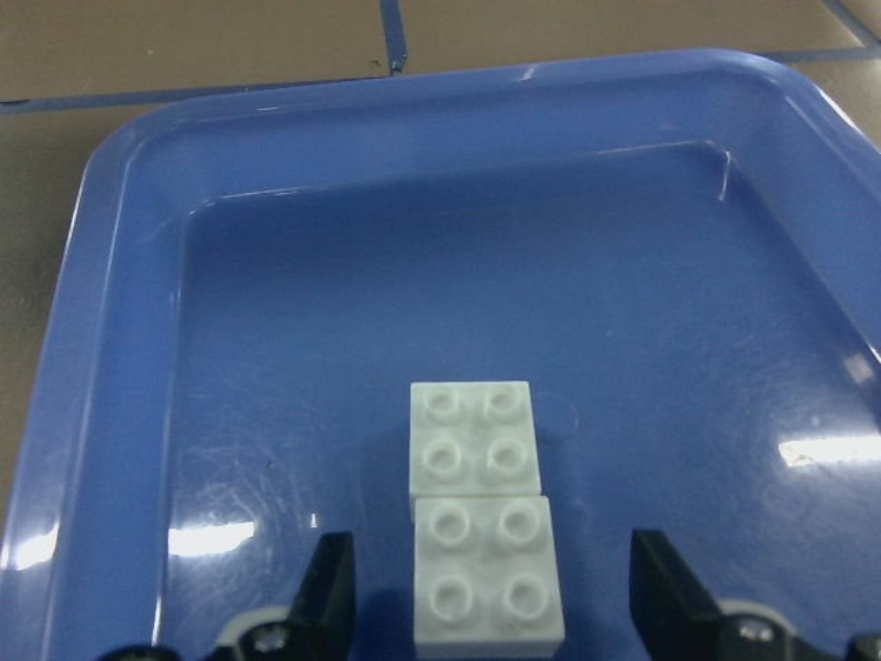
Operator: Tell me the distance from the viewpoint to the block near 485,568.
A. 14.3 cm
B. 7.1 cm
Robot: A.
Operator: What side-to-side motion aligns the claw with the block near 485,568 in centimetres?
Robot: Left: 0.2 cm
